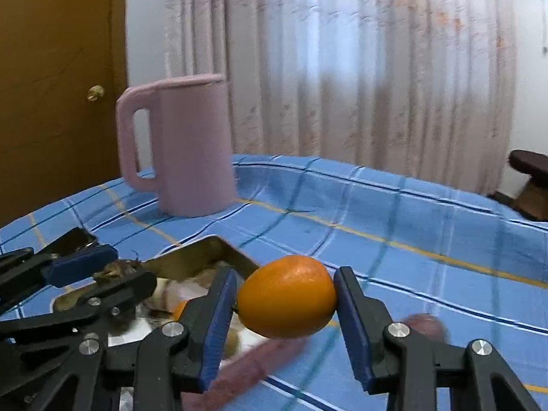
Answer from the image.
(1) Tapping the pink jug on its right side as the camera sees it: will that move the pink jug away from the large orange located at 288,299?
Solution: yes
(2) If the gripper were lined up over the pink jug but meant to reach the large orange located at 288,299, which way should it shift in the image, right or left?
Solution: right
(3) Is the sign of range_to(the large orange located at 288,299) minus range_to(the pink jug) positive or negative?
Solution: negative
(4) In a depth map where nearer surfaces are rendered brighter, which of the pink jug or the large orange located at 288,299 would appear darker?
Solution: the pink jug
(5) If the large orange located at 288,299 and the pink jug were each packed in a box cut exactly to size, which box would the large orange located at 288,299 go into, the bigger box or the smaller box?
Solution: the smaller box
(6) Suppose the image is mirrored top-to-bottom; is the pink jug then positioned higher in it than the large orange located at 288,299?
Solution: no
